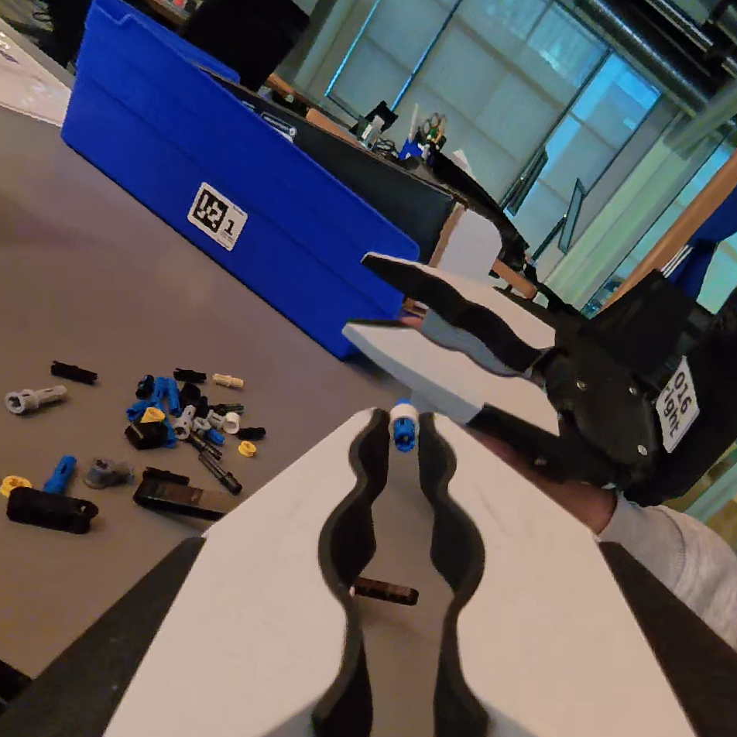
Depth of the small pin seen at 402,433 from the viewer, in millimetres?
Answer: Approximately 139 mm.
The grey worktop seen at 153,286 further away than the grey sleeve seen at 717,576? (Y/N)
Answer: Y.
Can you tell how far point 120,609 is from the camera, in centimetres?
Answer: Approximately 8 cm.
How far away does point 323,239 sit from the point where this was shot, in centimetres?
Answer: Approximately 47 cm.
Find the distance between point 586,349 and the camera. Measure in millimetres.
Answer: Approximately 320 mm.
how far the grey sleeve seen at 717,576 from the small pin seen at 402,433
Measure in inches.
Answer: Approximately 11 in.
